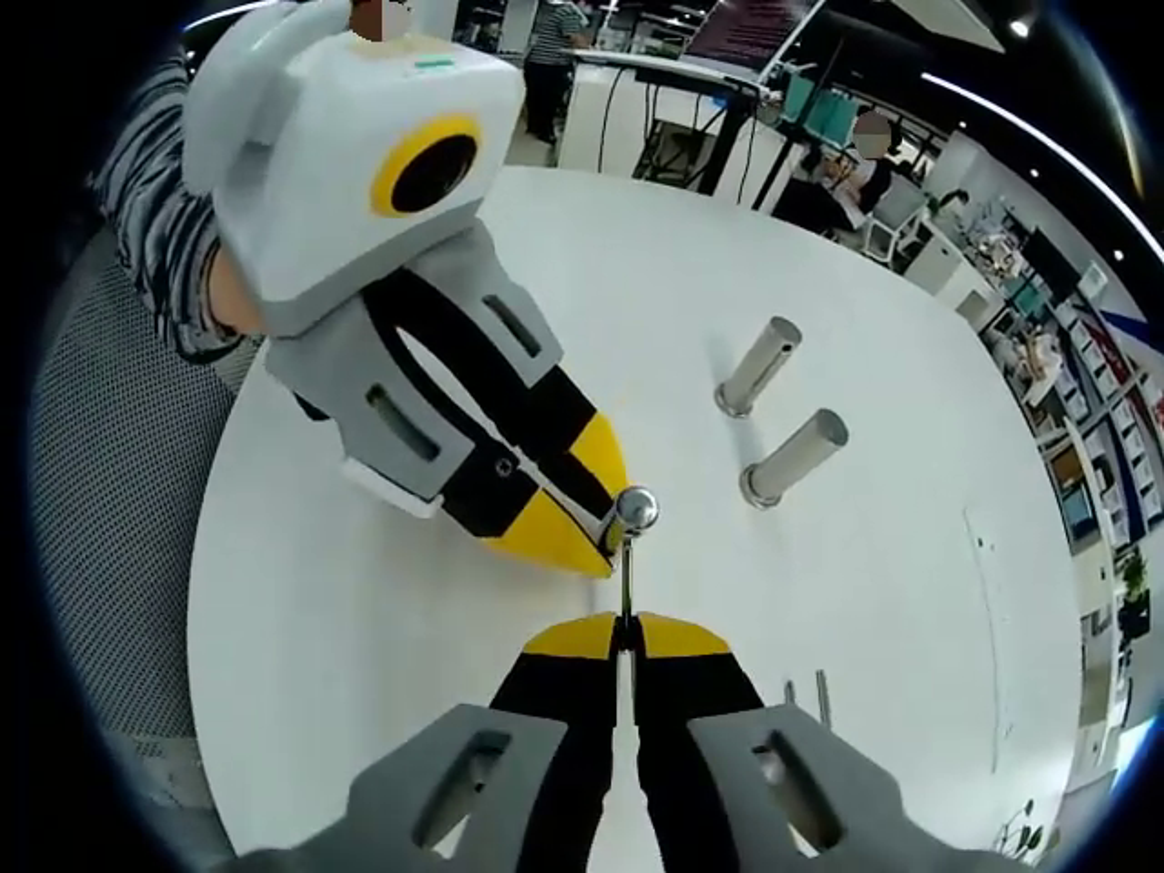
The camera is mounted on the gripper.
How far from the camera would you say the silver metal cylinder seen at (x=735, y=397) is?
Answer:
Close to 21.2cm.
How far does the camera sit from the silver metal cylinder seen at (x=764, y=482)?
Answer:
The silver metal cylinder seen at (x=764, y=482) sits about 18.3cm away.
